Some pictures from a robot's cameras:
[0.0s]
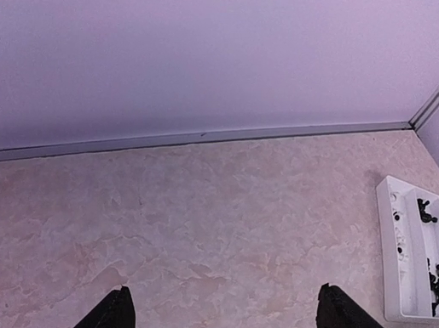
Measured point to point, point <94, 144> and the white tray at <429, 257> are 25 inches apart.
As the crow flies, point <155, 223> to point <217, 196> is 4 inches.
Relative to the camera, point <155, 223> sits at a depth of 15 inches.
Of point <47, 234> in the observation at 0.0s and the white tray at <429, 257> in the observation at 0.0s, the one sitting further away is the white tray at <429, 257> in the observation at 0.0s.
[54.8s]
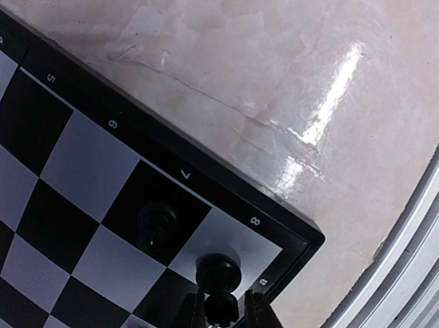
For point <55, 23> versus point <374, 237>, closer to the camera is point <55, 23>.
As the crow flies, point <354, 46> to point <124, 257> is 5 inches.
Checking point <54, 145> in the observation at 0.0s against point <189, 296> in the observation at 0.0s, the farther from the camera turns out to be point <54, 145> in the observation at 0.0s.
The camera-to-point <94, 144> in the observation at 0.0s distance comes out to 18 inches.
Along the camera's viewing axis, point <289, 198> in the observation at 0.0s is 18 inches out.
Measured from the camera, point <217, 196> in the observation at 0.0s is 17 inches away.
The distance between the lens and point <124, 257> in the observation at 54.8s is 4 inches.
